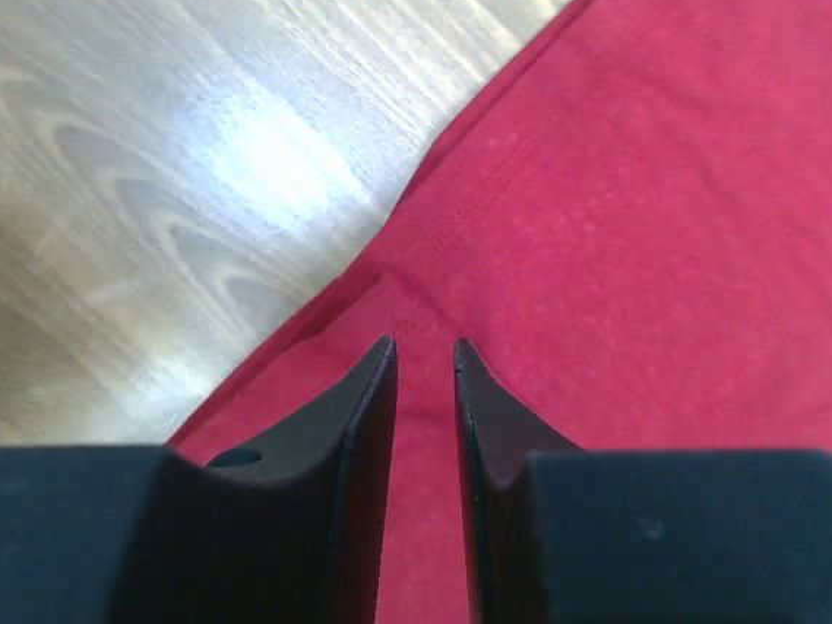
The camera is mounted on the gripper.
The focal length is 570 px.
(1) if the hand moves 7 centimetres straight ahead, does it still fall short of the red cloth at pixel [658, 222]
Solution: Yes.
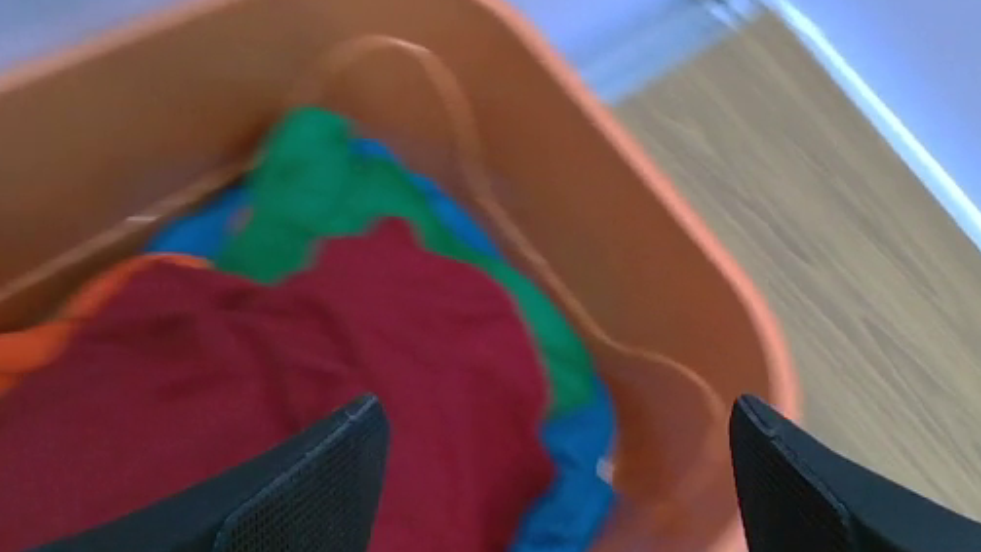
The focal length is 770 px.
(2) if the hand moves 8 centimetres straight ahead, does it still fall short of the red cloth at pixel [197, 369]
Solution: No.
